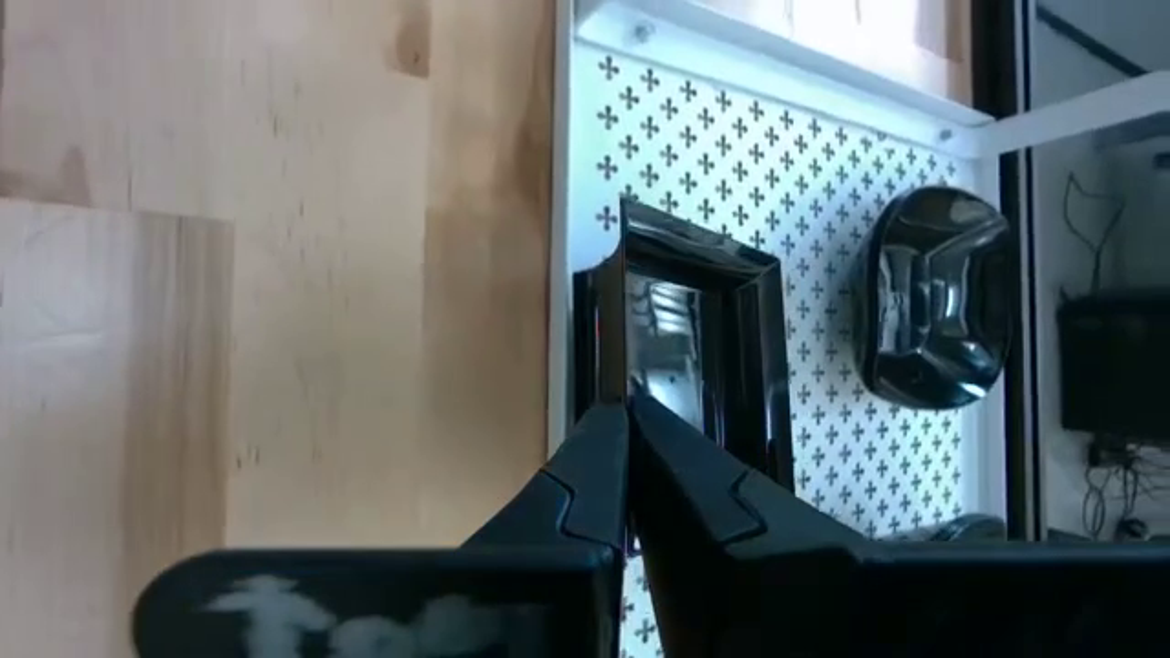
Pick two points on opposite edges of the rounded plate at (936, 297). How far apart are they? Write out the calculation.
True size: about 8.4 cm
Opposite edges: (933, 187), (933, 408)
Size in pixels = 408 - 187 = 221 px
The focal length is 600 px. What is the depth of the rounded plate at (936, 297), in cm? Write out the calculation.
Depth = focal length * true size / size in pixels = 600 * 8.4 / 221 = 22.8 cm
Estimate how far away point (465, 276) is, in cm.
16.4
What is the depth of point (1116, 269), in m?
2.326
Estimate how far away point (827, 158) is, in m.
0.237
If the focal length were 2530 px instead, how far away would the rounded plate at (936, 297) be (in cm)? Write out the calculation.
Depth = focal length * true size / size in pixels = 2530 * 8.4 / 221 = 96.2 cm
